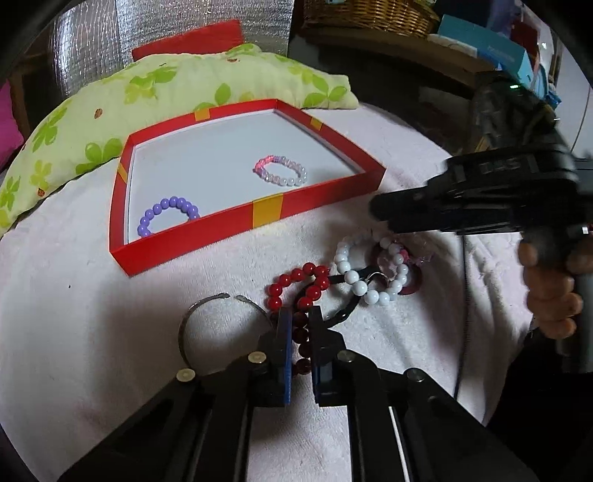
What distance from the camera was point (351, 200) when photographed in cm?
22.2

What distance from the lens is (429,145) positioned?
402 mm

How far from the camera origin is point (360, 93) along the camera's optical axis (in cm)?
83.9

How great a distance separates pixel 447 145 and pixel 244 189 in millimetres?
786

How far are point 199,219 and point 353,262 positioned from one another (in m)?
0.119

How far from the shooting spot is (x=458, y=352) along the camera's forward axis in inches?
5.36

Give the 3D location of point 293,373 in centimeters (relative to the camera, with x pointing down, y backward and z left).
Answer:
(7.0, -12.1, 0.2)

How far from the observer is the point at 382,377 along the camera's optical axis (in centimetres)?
7.0

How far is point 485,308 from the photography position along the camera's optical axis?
162 mm

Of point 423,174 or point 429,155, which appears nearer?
point 423,174

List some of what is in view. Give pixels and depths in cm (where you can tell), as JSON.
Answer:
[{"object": "red box", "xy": [230, 232], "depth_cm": 17.3}, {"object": "pink fleece blanket", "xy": [74, 297]}, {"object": "black band", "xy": [345, 313]}, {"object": "purple bead bracelet", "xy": [169, 215]}, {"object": "green flowered pillow", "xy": [111, 100]}, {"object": "open metal bangle", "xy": [193, 323]}]

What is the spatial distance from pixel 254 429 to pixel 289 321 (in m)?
0.071

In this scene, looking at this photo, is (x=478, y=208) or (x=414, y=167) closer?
(x=478, y=208)

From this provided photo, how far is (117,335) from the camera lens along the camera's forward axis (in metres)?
0.119

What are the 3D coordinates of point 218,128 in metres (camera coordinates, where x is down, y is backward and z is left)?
(-0.195, -0.298, 0.121)

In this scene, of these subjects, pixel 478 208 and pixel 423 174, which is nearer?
pixel 478 208

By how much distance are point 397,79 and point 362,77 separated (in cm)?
19.8

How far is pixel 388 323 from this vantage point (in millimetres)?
148
